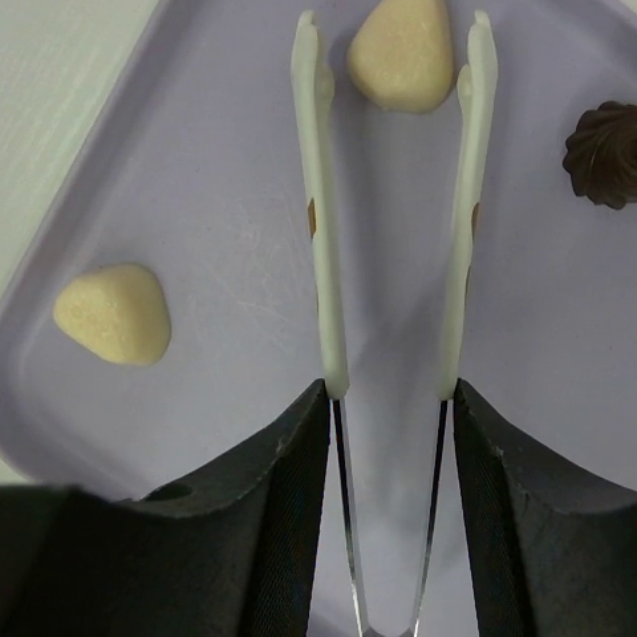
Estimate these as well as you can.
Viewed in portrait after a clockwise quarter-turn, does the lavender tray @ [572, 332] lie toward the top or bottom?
bottom
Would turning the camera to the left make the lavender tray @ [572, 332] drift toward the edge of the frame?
yes
